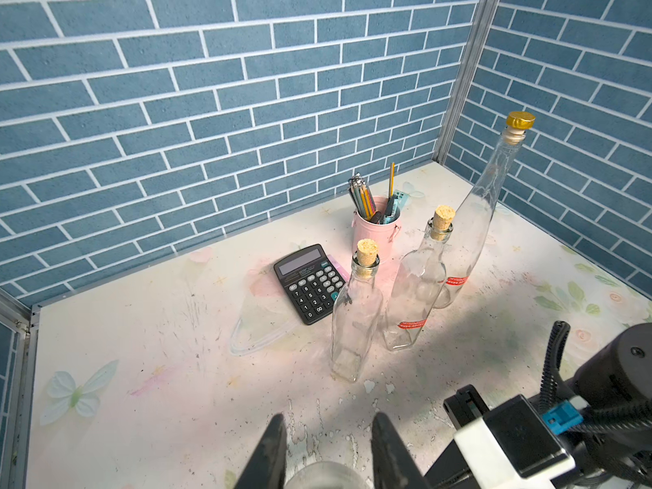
I want to know how far the spot at (579, 91) is from the camera.
a: 24.2 inches
b: 49.5 inches
c: 101.4 inches
-> a
Quick one: the spot at (310, 205) or the spot at (322, 118), which is farther out from the camera?
a: the spot at (322, 118)
b: the spot at (310, 205)
-> b
how far away is the spot at (170, 343) from the camera in this shot
a: 5.5 inches
b: 37.3 inches
c: 19.7 inches
d: 10.4 inches
-> c
Please tell me the depth of the spot at (582, 206) as seen from the camera.
a: 41.3 inches
b: 26.2 inches
c: 16.7 inches
d: 65.1 inches
-> b
Is the spot at (295, 236) farther from the camera than the spot at (7, 208), or is it the other way around?
a: the spot at (7, 208)
b: the spot at (295, 236)
-> b
